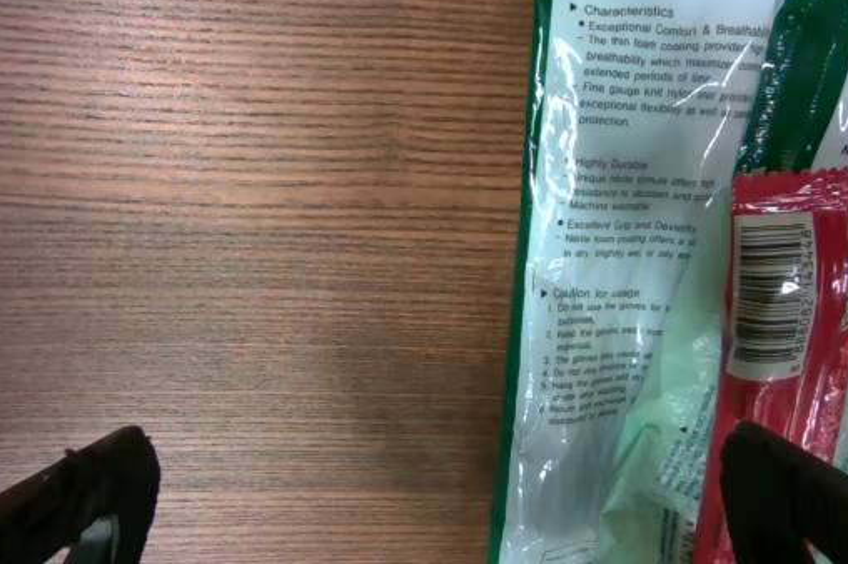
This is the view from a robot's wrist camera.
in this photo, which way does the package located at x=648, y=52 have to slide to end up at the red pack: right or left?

right

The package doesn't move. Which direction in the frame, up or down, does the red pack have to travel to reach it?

up

